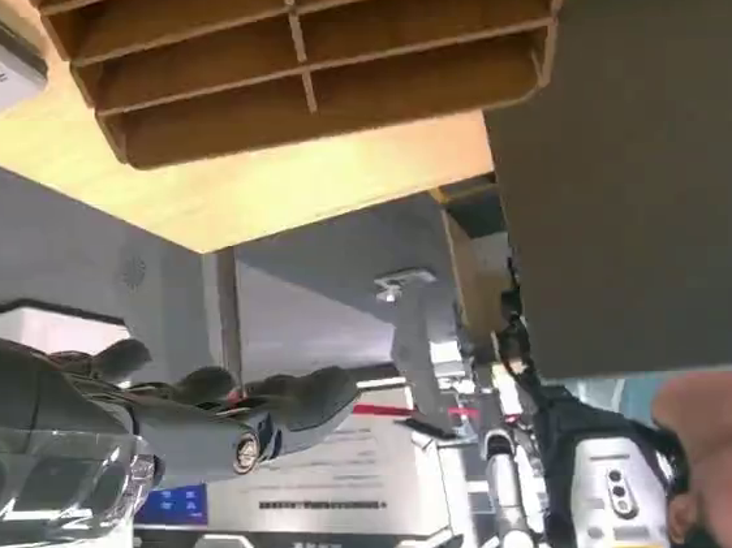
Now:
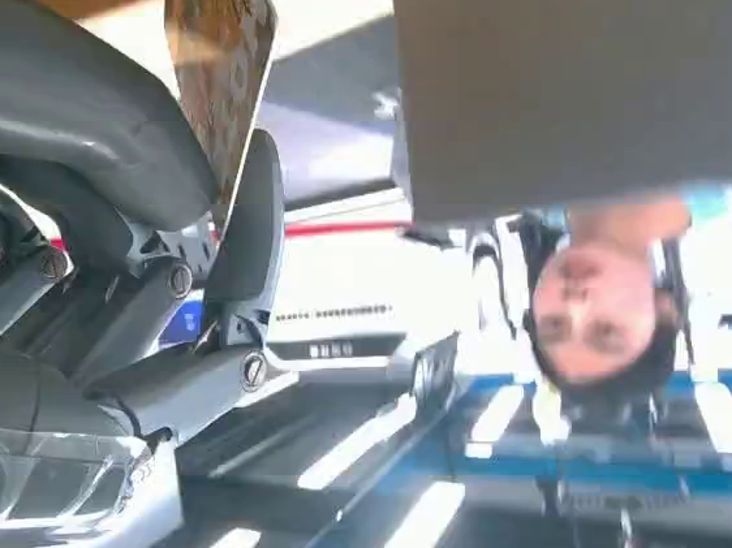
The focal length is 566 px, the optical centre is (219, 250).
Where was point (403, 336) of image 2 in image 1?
[398, 538]
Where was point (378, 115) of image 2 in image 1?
[379, 300]
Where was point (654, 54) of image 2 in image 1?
out of view
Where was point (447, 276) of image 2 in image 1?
[444, 474]
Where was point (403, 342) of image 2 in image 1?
[398, 546]
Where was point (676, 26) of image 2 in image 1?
out of view
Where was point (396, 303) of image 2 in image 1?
[390, 500]
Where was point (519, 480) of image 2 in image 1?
out of view
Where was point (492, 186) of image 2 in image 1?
[623, 334]
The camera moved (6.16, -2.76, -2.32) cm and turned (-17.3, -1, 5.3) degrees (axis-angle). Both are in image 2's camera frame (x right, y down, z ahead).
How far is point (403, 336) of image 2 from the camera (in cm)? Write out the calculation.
Match in image 1: (398, 538)
Lens distortion: small
Without the rotation = (398, 538) rotated by (17.3, 1, -5.3) degrees = (408, 332)
Shift in x = 408 - 403 = 5 px, too small to triangulate
Depth by eye ≈ 737.0 cm
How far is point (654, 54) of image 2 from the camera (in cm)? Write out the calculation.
Match in image 1: out of view, so can't triangulate
Depth by eye ≈ 26.9 cm
